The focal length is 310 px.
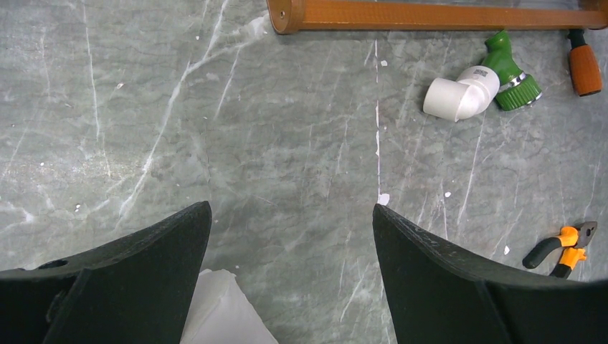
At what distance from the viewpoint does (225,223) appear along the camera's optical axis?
0.718 ft

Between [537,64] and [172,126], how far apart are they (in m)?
0.438

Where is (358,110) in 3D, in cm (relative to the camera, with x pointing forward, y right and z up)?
(27.1, 4.8, 5.5)

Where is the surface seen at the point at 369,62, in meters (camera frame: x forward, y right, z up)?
(0.280, 0.060, 0.101)

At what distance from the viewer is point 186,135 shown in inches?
8.35

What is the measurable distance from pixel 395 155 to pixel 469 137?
0.104 meters

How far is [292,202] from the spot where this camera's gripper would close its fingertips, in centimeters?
9.1

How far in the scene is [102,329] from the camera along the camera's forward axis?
0.223 feet

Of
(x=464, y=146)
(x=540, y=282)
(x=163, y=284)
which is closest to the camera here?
(x=540, y=282)

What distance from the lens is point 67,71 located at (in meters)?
0.186

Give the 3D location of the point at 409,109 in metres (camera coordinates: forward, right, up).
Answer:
(0.295, 0.102, 0.062)

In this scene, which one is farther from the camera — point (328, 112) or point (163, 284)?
point (328, 112)

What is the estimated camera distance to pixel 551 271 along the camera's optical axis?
1.211ft

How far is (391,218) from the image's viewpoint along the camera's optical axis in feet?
0.407

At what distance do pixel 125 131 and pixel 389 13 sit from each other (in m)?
0.225

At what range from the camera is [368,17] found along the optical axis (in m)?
0.251

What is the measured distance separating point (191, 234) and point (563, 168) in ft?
1.541

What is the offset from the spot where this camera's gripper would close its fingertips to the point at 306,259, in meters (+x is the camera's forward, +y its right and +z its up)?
(0.093, 0.009, -0.049)

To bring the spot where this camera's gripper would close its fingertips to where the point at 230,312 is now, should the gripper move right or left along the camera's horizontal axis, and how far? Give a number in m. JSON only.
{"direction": "left", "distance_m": 0.025}

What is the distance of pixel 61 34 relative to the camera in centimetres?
18.6

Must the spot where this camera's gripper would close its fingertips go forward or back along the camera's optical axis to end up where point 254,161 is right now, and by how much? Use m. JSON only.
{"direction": "forward", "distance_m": 0.081}

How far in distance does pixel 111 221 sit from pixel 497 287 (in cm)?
20.5

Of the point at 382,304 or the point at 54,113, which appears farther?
the point at 382,304

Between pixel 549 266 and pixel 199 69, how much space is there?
43.9 centimetres

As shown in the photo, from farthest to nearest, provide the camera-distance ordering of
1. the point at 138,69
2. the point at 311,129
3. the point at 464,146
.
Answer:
1. the point at 464,146
2. the point at 311,129
3. the point at 138,69

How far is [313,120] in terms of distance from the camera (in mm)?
253

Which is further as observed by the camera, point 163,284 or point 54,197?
point 54,197
